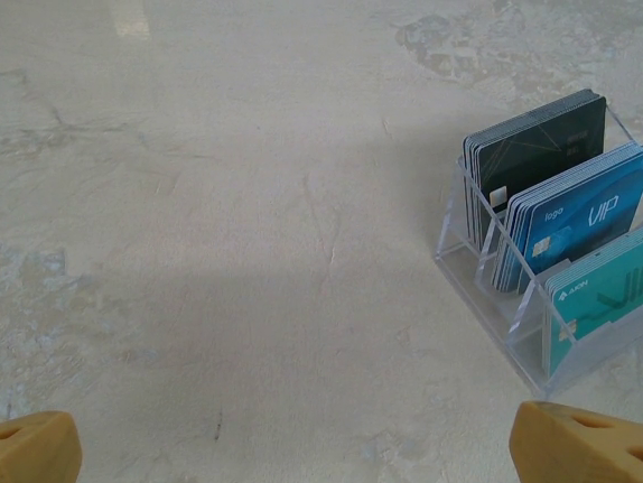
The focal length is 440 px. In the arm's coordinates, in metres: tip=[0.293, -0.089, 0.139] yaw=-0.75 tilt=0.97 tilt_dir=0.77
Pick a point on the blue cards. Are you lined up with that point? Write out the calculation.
Blue cards: pixel (588, 207)
Where the gripper would land if lowered straight down: (269, 471)
Offset right in the image ≈ 0.156 m
Offset up in the image ≈ 0.116 m
Image right, in the arm's axes = (cos(yaw), sin(yaw)) = (cos(-0.75), sin(-0.75)) = (0.732, -0.682)
Image up, in the arm's axes = (-sin(yaw), cos(yaw)) = (0.682, 0.732)
Move = offset right · image right + offset up · image up = 0.156 · (0.732, -0.682) + 0.116 · (0.682, 0.732) = (0.193, -0.021) m
Target = tip + move = (0.293, -0.089) + (0.193, -0.021) = (0.486, -0.110) m
Distance to move = √(0.193² + (-0.021)²) = 0.194 m
Lined up (within 0.02 m)? 0.194 ≥ 0.02, so no
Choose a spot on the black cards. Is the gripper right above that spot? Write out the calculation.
Black cards: pixel (543, 146)
Where the gripper would land if lowered straight down: (269, 471)
Offset right in the image ≈ 0.130 m
Offset up in the image ≈ 0.142 m
Image right, in the arm's axes = (cos(yaw), sin(yaw)) = (cos(-0.75), sin(-0.75)) = (0.732, -0.682)
Image up, in the arm's axes = (-sin(yaw), cos(yaw)) = (0.682, 0.732)
Move = offset right · image right + offset up · image up = 0.130 · (0.732, -0.682) + 0.142 · (0.682, 0.732) = (0.192, 0.015) m
Target = tip + move = (0.293, -0.089) + (0.192, 0.015) = (0.485, -0.074) m
Distance to move = √(0.192² + 0.015²) = 0.193 m
Lined up (within 0.02 m)? 0.193 ≥ 0.02, so no
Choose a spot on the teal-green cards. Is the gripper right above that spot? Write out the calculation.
Teal-green cards: pixel (605, 297)
Where the gripper would land if lowered straight down: (269, 471)
Offset right in the image ≈ 0.163 m
Offset up in the image ≈ 0.075 m
Image right, in the arm's axes = (cos(yaw), sin(yaw)) = (cos(-0.75), sin(-0.75)) = (0.732, -0.682)
Image up, in the arm's axes = (-sin(yaw), cos(yaw)) = (0.682, 0.732)
Move = offset right · image right + offset up · image up = 0.163 · (0.732, -0.682) + 0.075 · (0.682, 0.732) = (0.170, -0.056) m
Target = tip + move = (0.293, -0.089) + (0.170, -0.056) = (0.463, -0.145) m
Distance to move = √(0.170² + (-0.056)²) = 0.179 m
Lined up (within 0.02 m)? 0.179 ≥ 0.02, so no
